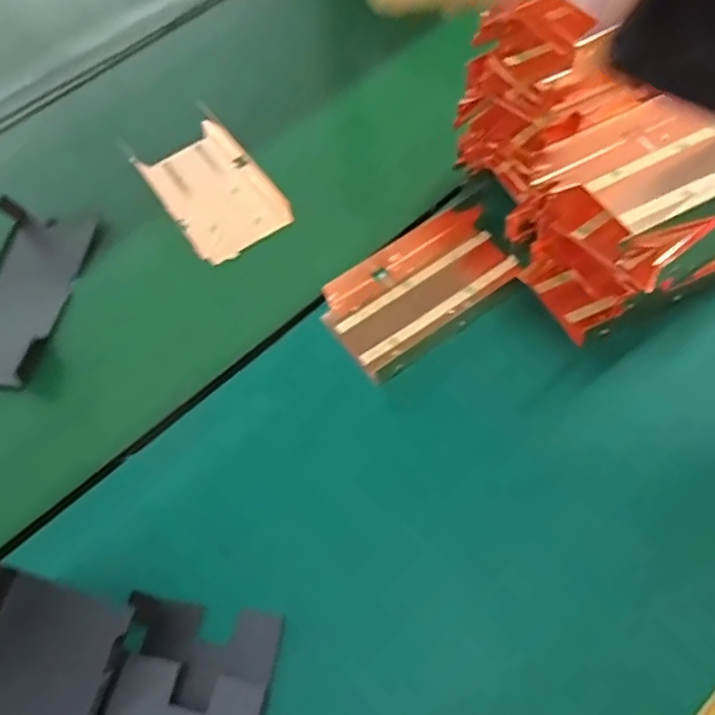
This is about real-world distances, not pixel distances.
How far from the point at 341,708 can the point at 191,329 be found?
1.517 feet

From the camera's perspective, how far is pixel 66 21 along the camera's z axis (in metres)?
0.694

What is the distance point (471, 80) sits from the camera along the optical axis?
0.440m

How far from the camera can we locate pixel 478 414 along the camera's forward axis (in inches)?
17.40

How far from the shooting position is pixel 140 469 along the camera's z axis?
48.2 cm

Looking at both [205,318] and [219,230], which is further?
[205,318]

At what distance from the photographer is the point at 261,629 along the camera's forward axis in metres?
0.365

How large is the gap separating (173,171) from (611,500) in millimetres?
461

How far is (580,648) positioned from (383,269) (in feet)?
0.976

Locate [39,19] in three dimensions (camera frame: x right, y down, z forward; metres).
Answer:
(-0.361, -0.384, 0.694)

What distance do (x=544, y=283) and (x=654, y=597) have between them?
8.80 inches

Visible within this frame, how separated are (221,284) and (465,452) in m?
0.412

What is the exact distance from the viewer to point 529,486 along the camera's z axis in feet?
1.408

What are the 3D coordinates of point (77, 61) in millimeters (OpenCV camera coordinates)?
(-308, -326, 673)

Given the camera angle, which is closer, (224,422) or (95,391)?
(224,422)

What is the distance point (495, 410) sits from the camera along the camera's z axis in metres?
0.440

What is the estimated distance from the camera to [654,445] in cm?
41.5

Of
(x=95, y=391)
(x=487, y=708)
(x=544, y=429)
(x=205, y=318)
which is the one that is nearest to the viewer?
(x=487, y=708)

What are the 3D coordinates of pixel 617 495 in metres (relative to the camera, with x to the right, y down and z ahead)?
(0.177, 0.094, 0.415)

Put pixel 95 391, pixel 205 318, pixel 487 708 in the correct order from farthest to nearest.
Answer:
pixel 205 318
pixel 95 391
pixel 487 708

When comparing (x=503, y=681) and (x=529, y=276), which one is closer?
(x=503, y=681)

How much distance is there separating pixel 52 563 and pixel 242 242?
279 mm

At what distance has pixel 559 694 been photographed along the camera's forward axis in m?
0.376
